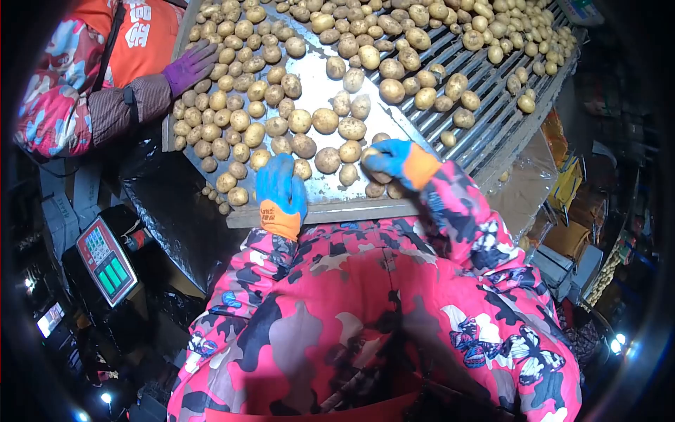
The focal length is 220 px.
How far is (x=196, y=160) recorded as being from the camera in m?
0.467

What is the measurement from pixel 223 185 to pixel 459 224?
1.551 ft

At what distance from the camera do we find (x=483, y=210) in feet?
0.894

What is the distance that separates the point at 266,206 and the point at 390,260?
26.1 cm

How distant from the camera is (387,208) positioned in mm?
431

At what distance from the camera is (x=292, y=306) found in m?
0.170

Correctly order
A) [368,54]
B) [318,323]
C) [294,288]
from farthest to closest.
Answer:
[368,54] → [294,288] → [318,323]

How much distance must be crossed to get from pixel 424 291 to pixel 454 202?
169 mm

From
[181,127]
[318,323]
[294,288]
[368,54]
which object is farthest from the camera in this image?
[181,127]

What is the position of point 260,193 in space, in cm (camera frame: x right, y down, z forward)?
(-15.0, -2.2, 40.2)

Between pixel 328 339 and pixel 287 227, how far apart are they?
0.266 metres

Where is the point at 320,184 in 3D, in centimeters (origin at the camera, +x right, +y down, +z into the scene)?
(-3.8, -4.7, 47.5)

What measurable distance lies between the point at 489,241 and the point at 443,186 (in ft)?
0.367

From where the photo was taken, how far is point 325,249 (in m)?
0.392

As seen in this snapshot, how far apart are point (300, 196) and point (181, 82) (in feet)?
1.284

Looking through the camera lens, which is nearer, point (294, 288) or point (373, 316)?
point (373, 316)

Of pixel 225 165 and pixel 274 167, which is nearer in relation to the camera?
pixel 274 167

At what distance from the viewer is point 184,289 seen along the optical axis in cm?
96.3

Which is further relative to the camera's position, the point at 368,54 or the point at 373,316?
the point at 368,54

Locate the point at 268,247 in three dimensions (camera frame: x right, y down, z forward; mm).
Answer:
(-121, 74, 361)

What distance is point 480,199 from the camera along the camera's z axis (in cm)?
27.5

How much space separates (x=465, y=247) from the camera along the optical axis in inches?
11.22

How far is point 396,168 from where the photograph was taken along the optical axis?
351mm
